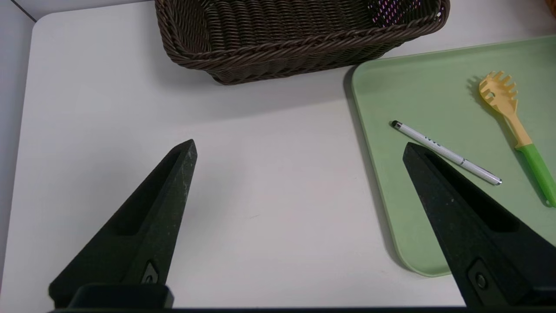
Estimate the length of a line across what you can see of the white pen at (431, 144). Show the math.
True span ≈ 14.2 cm
Edges: (391, 122), (500, 183)
Span in pixels = √((500 − 391)² + (183 − 122)²) = 125 px
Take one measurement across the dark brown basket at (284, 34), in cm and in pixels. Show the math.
True span ≈ 24.8 cm
Edges: (163, 42), (404, 42)
Span in pixels = 404 − 163 = 241 px
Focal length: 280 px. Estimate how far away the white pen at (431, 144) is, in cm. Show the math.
Depth = focal length × true span / span in pixels = 280 × 14.2 / 125 = 31.8 cm
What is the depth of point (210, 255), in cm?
30.6
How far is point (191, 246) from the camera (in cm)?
30.9
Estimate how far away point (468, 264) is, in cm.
8.3
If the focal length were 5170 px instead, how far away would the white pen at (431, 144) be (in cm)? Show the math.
Depth = focal length × true span / span in pixels = 5170 × 14.2 / 125 = 587.3 cm
